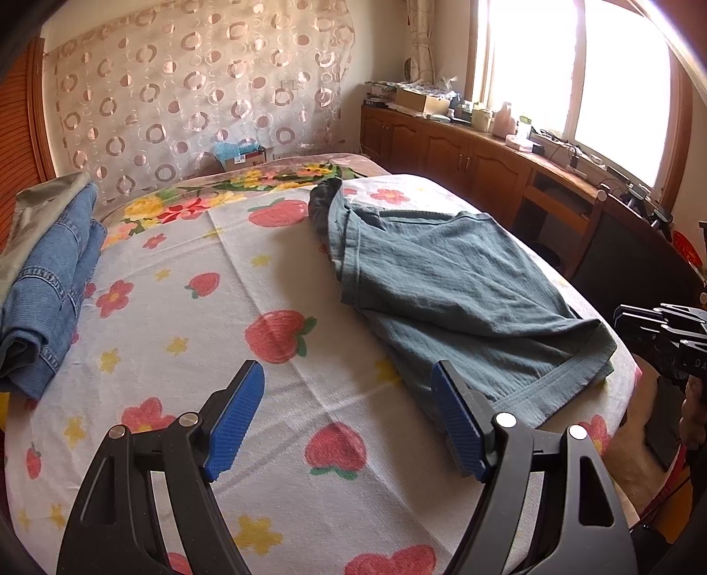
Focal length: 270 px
[request] Quick one: depth of the point at (x=440, y=247)? In cm, please.
[reply] 26.7 centimetres
[request] How far does the camera sit from the point at (x=245, y=90)? In cm, please.
[reply] 138.9 centimetres
[request] Say the depth of the point at (x=554, y=323). In cm, please.
[reply] 18.5 centimetres
[request] With the point at (x=261, y=415) as zero, what's the depth of the point at (x=382, y=110)? In cm, please.
[reply] 152.2 centimetres
[request] How far does the camera sit from the point at (x=543, y=408)? In cm, please.
[reply] 14.2 centimetres
[request] Give me the range from the camera to the point at (x=370, y=408). In cm, please.
[reply] 15.6 centimetres
